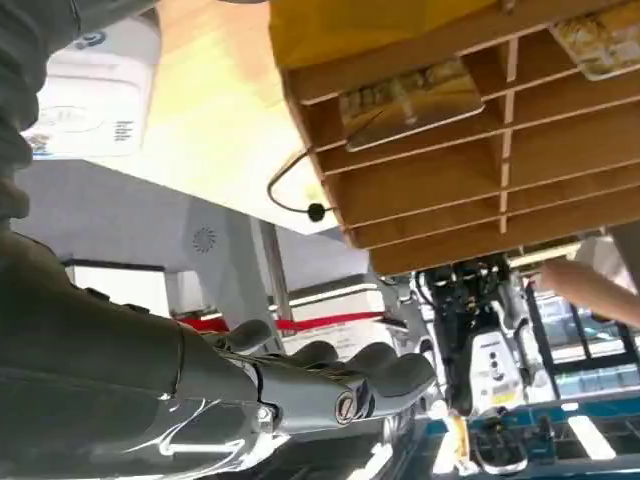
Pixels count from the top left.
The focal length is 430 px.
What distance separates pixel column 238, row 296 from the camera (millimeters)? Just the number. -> 1530
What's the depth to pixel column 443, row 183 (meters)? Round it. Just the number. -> 0.28
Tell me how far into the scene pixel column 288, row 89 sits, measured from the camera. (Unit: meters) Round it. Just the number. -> 0.21
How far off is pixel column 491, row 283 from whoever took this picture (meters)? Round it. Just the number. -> 2.14
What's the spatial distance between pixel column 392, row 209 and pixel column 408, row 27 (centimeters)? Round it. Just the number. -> 12
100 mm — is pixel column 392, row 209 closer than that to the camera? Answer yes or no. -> no
